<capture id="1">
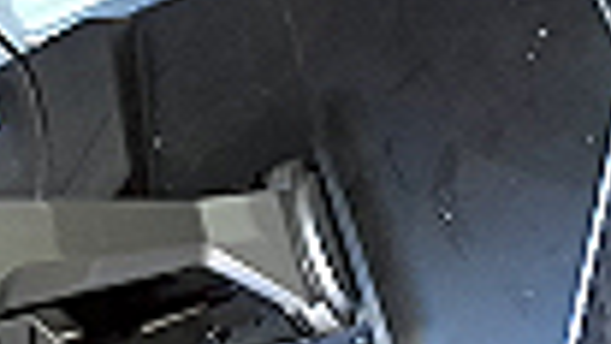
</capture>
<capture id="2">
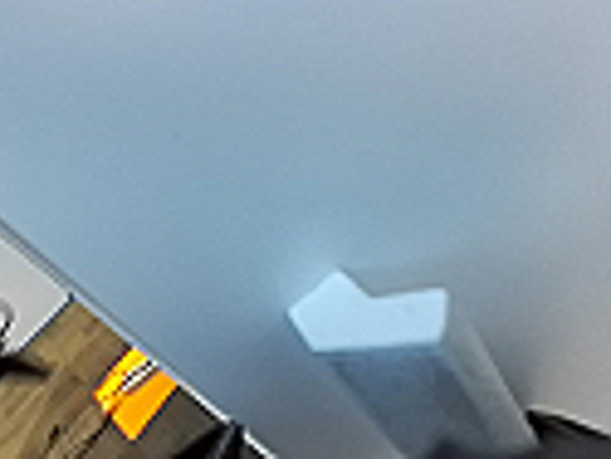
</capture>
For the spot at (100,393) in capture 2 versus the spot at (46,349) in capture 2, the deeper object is the spot at (46,349) in capture 2.
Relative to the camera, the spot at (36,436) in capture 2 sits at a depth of 2.165 m.
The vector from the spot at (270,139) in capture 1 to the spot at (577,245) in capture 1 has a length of 0.264 m.
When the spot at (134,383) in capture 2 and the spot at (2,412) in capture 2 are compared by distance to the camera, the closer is the spot at (134,383) in capture 2.
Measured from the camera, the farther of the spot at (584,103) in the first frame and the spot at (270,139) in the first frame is the spot at (270,139) in the first frame.
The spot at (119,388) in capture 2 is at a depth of 2.072 m.
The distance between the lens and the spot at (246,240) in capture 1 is 0.287 m.
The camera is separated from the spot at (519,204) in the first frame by 0.373 m.
